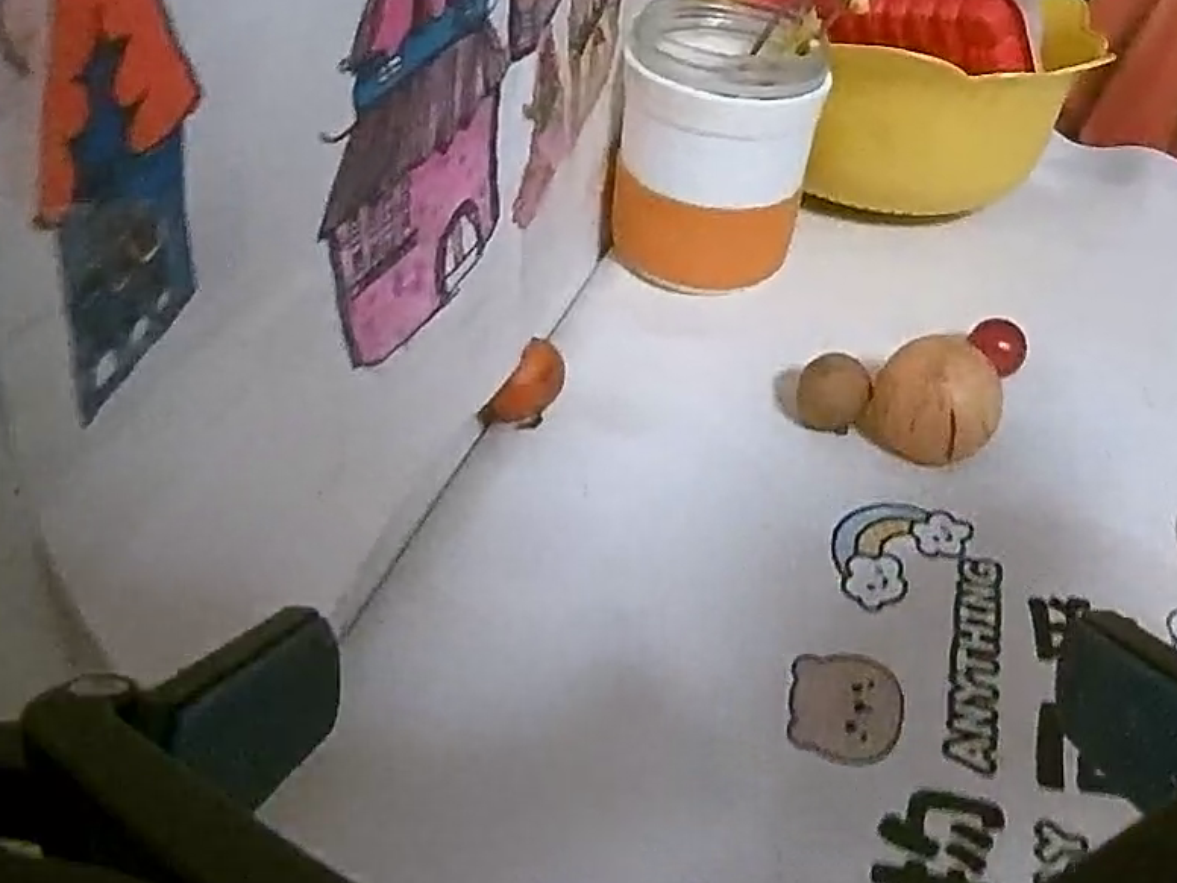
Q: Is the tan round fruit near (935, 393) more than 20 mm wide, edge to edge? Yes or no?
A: Yes
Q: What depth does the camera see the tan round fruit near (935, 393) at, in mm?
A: 372 mm
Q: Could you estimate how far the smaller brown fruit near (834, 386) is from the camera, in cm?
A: 39.0 cm
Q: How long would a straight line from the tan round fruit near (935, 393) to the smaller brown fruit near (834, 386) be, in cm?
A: 3.6 cm
